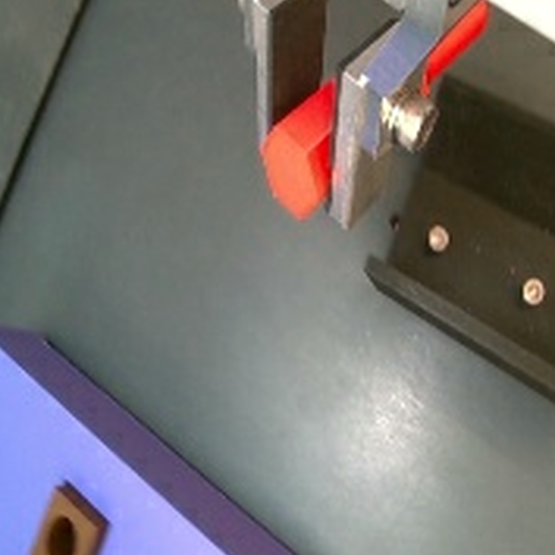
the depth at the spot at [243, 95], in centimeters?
32.0 centimeters
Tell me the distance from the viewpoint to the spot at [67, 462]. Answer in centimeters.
26.4 centimeters
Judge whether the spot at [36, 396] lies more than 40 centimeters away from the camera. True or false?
False
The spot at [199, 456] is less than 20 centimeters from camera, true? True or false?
False
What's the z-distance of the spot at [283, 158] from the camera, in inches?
5.6 inches
